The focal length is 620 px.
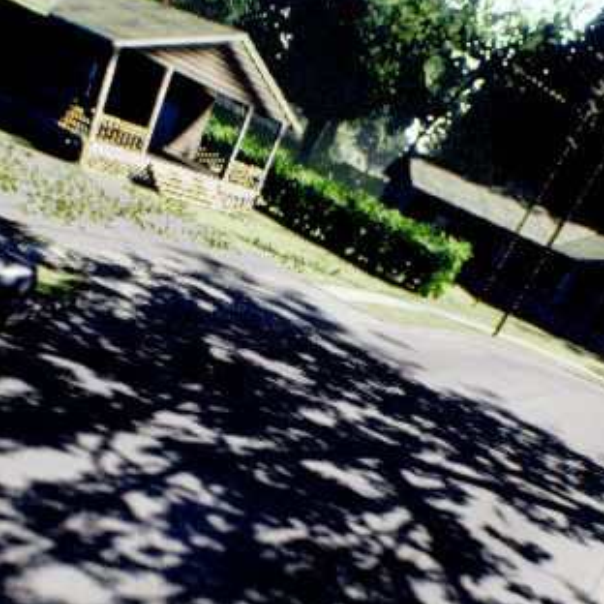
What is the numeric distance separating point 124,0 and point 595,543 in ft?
90.6

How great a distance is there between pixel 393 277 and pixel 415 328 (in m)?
11.2

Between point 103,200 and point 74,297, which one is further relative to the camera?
point 103,200

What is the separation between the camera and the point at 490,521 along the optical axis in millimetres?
9923

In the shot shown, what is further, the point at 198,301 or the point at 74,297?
the point at 198,301

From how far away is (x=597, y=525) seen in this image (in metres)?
11.9

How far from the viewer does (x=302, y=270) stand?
23.8 m

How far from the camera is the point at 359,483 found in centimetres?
912

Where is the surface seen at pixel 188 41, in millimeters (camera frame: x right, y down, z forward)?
(-4336, -9371, 24290)

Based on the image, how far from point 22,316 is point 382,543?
578 centimetres

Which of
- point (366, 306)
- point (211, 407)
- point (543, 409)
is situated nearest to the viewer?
point (211, 407)

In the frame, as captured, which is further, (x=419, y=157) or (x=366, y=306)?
(x=419, y=157)

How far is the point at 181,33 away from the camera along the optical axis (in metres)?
24.4

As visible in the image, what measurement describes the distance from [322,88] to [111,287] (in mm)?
72904

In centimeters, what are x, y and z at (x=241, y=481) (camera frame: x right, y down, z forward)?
(-80, 232, 768)

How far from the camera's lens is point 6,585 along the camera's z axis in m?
4.55

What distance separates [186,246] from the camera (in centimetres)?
1907

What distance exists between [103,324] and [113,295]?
1.68 metres

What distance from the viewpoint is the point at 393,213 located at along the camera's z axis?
1307 inches

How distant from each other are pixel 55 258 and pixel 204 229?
10739 mm

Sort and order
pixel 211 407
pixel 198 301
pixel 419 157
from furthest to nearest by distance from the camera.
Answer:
1. pixel 419 157
2. pixel 198 301
3. pixel 211 407

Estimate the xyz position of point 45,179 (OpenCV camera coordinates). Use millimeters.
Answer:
(-8067, -3724, 19414)

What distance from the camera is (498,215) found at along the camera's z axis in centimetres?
4464
